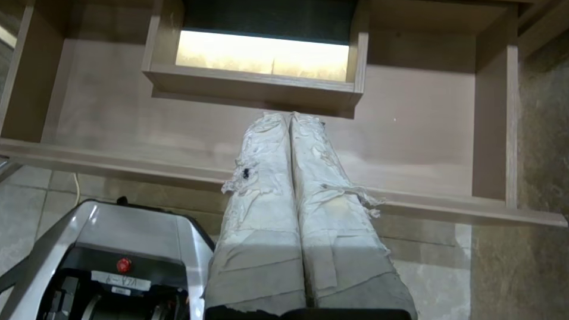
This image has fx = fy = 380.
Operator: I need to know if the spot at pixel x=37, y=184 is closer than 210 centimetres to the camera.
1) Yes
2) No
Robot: 1
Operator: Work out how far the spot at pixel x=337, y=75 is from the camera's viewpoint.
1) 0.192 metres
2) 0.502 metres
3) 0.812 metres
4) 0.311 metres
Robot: 3
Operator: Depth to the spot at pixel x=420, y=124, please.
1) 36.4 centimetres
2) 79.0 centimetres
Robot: 2
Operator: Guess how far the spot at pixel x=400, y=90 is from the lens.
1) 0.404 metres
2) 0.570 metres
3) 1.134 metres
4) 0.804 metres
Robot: 4
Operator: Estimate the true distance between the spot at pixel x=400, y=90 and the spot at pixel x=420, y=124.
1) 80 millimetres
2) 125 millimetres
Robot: 1
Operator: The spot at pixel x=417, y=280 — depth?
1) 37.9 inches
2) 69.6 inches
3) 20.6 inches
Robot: 1
